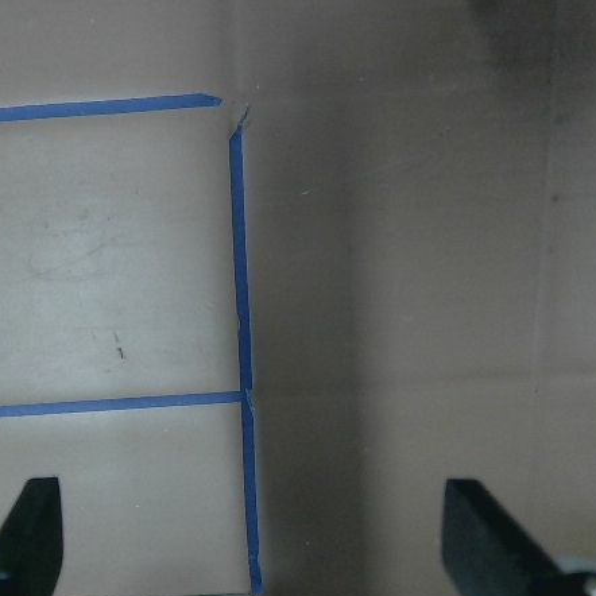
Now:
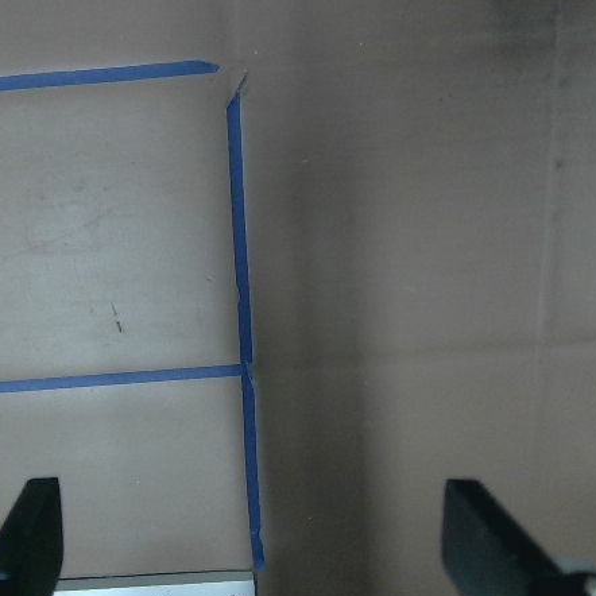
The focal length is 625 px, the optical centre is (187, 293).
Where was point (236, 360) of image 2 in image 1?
[236, 387]
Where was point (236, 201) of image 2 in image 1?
[238, 231]
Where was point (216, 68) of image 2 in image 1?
[219, 101]
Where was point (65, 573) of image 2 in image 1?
[64, 591]
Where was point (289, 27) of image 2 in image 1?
[291, 62]
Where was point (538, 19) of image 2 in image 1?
[536, 57]
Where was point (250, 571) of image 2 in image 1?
[248, 595]
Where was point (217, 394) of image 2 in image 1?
[217, 420]
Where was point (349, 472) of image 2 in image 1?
[347, 498]
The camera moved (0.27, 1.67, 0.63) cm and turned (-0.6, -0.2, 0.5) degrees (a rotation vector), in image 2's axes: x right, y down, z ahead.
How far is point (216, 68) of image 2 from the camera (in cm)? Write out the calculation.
In image 1: (219, 101)
Lens distortion: small
Corrected for the turn = (219, 101) rotated by (0.6, 0.2, -0.5) degrees = (220, 93)
Parallax in y = 93 − 68 = 25 px
Pixels from centre = 93 − 293 = -200 px
Depth = (focal length × move down − pixels from centre × move ahead) / parallax = (625 × 1.67 − (-200) × 0.63) / 25 = (1043.75 − (-126)) / 25 = 1169.75 / 25 = 46.8 cm
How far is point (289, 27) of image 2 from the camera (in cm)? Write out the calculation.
In image 1: (291, 62)
Lens distortion: small
Corrected for the turn = (291, 62) rotated by (0.6, 0.2, -0.5) degrees = (292, 53)
Parallax in y = 53 − 27 = 26 px
Pixels from centre = 53 − 293 = -240 px
Depth = (focal length × move down − pixels from centre × move ahead) / parallax = (625 × 1.67 − (-240) × 0.63) / 26 = (1043.75 − (-151.2)) / 26 = 1194.95 / 26 = 46.0 cm
